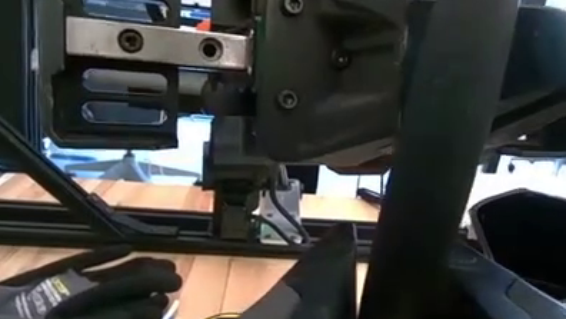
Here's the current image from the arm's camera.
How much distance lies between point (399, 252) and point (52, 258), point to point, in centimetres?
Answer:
Roughly 54.9 centimetres
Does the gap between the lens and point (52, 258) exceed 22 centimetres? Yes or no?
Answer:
Yes
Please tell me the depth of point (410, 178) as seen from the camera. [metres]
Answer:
Roughly 0.068 metres
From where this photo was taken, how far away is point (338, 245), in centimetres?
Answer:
Roughly 9.0 centimetres
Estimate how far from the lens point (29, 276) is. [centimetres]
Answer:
Roughly 47.8 centimetres
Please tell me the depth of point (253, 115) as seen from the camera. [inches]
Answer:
Roughly 5.2 inches
